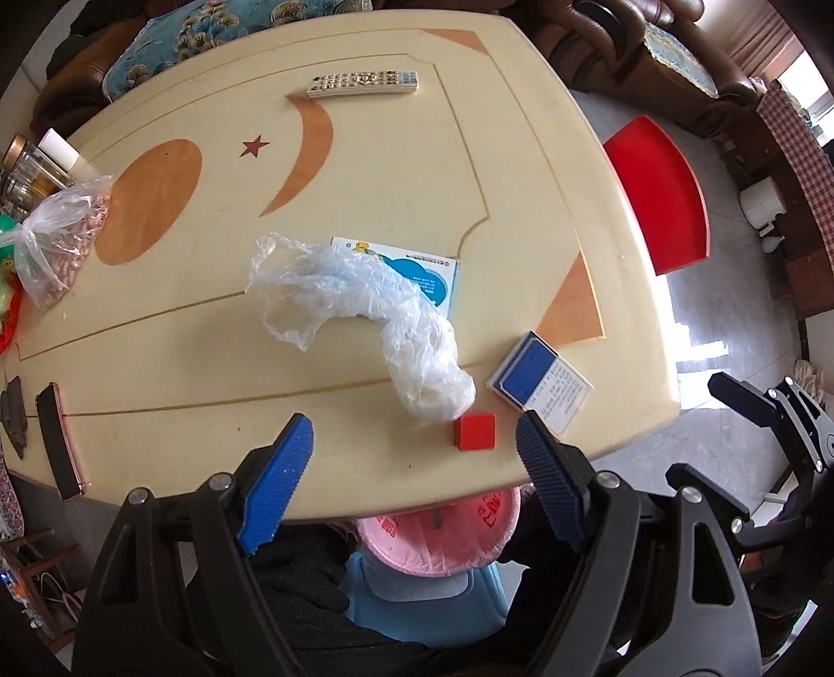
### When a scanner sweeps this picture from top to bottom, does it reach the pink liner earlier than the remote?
no

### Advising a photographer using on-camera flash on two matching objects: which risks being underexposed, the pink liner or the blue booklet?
the pink liner

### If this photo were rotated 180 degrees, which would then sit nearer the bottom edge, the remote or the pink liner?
the remote

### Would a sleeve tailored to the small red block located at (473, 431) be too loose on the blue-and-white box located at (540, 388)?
no

